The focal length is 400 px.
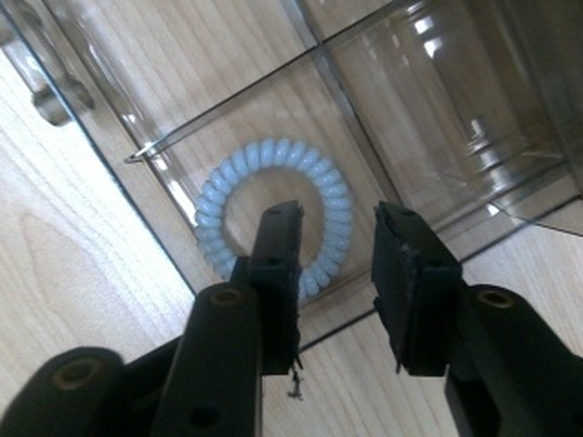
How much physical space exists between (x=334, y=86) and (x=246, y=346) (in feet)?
0.321

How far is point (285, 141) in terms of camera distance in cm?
13.2

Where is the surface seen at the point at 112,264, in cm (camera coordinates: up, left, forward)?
(-1.6, 6.2, 13.7)

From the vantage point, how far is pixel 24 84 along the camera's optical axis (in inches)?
4.89

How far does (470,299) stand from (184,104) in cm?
10.3

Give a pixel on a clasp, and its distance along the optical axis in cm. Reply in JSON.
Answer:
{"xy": [50, 86], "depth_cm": 10.8}

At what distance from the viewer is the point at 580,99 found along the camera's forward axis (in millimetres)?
89

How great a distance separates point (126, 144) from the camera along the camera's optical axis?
13.0 centimetres

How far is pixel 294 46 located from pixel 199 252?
76 millimetres

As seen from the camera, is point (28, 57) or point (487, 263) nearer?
point (28, 57)

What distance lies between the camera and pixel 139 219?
0.135 m

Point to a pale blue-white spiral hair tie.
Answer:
(272, 148)

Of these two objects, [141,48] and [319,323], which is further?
[319,323]

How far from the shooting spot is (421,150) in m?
0.138

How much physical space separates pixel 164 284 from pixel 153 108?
60mm

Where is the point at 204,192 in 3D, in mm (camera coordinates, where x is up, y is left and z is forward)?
(9, 29, 133)

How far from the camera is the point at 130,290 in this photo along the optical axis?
14.0 cm

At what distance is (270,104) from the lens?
0.131 m

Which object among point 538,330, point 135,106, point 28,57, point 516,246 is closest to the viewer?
point 538,330
